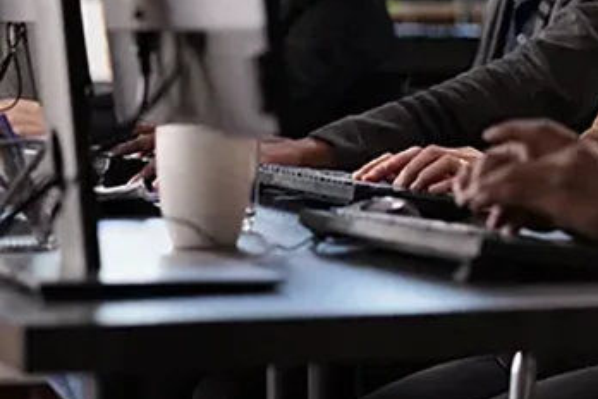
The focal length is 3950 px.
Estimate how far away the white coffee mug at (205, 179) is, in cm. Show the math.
Opposite edges: (204, 127), (204, 250)
Real size ≈ 11.3 cm
Apparent size = 250 − 127 = 123 px
Distance from the camera = focal length × real size ÷ apparent size = 3950 × 11.3 ÷ 123 = 362.9 cm
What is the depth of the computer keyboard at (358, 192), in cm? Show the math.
Opposite edges: (257, 183), (456, 203)
Real size ≈ 20.8 cm
Apparent size = √((456 − 257)² + (203 − 183)²) = 200 px
Distance from the camera = focal length × real size ÷ apparent size = 3950 × 20.8 ÷ 200 = 410.8 cm
